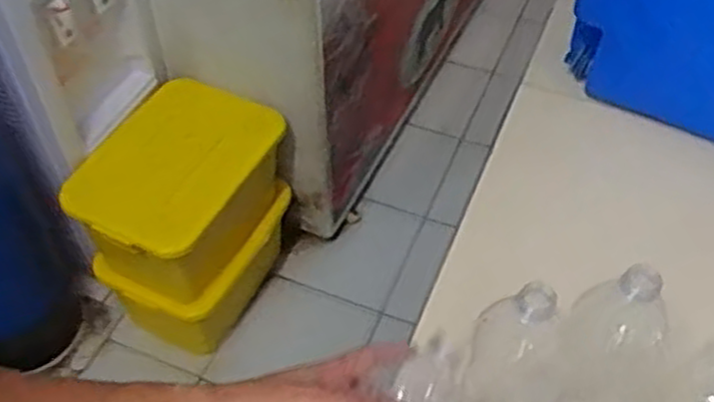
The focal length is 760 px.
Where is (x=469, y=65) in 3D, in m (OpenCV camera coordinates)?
(0.381, -0.459, 2.557)

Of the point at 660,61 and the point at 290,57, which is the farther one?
the point at 290,57

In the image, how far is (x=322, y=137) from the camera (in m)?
1.686

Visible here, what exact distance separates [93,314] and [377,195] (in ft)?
2.635

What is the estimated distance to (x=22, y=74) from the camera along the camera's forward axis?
141.0 cm

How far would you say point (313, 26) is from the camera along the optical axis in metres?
1.421

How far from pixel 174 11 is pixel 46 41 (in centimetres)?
24.8

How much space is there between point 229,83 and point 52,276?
2.102 feet

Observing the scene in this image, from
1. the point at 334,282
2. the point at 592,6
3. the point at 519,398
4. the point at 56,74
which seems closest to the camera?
the point at 519,398

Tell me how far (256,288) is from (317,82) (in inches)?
23.90

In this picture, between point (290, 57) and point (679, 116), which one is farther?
point (290, 57)

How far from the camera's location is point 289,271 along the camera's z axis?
2.053 metres

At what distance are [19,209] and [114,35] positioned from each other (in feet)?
1.548

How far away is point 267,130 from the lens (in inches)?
60.35

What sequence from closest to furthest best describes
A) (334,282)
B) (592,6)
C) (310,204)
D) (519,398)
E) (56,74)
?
1. (519,398)
2. (592,6)
3. (56,74)
4. (310,204)
5. (334,282)

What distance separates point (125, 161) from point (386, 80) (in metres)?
0.661

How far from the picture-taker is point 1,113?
59.36 inches

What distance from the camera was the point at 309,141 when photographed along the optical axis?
5.567ft

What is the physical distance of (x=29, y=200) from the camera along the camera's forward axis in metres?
1.670

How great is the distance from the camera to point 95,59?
4.949 ft

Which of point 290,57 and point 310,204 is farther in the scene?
point 310,204

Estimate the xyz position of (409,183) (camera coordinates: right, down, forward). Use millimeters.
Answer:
(147, -50, 2103)

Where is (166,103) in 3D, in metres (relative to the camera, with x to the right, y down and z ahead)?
(-0.401, -0.206, 1.588)
